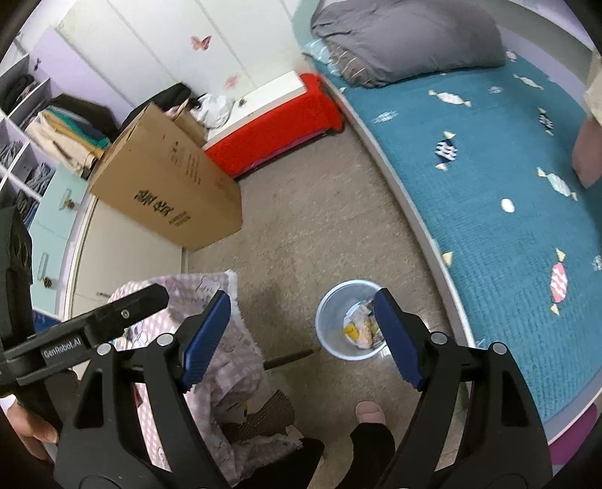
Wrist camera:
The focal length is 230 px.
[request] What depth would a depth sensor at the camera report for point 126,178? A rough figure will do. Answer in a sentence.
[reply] It's roughly 79 centimetres from the lens.
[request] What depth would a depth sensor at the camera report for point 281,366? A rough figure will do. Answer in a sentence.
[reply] It's roughly 90 centimetres from the lens.
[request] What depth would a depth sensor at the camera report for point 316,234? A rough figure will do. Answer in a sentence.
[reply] It's roughly 112 centimetres from the lens.
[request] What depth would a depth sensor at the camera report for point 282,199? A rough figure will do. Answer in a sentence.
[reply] It's roughly 130 centimetres from the lens.
